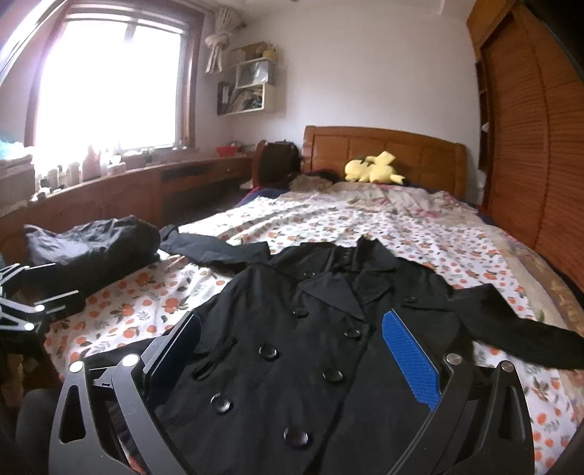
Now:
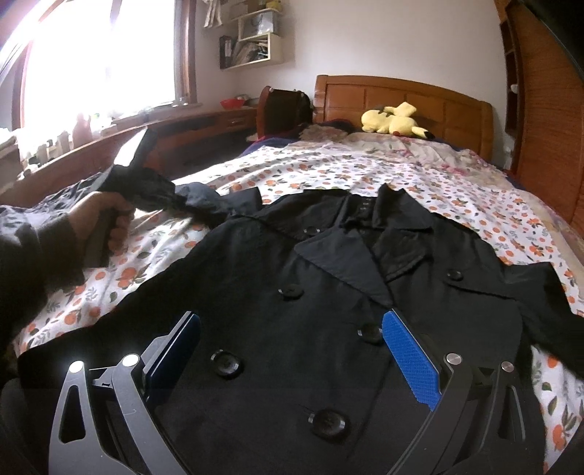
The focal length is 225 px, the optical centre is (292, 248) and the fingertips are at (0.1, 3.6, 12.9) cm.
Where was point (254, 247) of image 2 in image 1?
[271, 284]
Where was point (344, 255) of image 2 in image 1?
[332, 289]
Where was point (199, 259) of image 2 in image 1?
[233, 294]
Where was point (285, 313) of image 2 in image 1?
[298, 325]
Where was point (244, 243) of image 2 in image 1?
[264, 282]
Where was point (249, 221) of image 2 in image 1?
[265, 267]
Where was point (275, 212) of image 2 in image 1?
[281, 261]
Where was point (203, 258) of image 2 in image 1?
[235, 293]
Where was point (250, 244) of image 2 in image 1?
[268, 283]
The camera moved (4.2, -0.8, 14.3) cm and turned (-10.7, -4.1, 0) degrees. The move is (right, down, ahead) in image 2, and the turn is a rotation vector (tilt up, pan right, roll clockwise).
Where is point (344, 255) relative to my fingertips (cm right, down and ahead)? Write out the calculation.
In image 1: (332, 289)
Lens distortion: small
With the camera's turn undone = (332, 289) rotated by (10.7, 4.1, 0) degrees = (348, 247)
Shift in y = 247 - 255 = -8 px, too small to triangulate
Depth ~ 28.8 cm
Right of the camera = (x - centre x) * depth / focal length = (344 - 292) * 28.8 / 225 = 6.7 cm
Down from the camera = (y - centre y) * depth / focal length = (255 - 248) * 28.8 / 225 = 0.9 cm
Offset = (right, down, depth) - fingertips = (6.7, 0.9, 28.8) - (0.1, 3.6, 12.9) = (6.6, -2.7, 15.9) cm
Between the fingers? no
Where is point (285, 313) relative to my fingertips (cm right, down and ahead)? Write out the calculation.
In image 1: (298, 325)
Lens distortion: too large to triangulate
Depth ~ 21.3 cm
Right of the camera ~ -0.7 cm
Down from the camera ~ 6.3 cm
Offset = (right, down, depth) - fingertips = (-0.7, 6.3, 21.3) - (0.1, 3.6, 12.9) = (-0.8, 2.7, 8.4) cm
Between the fingers? no
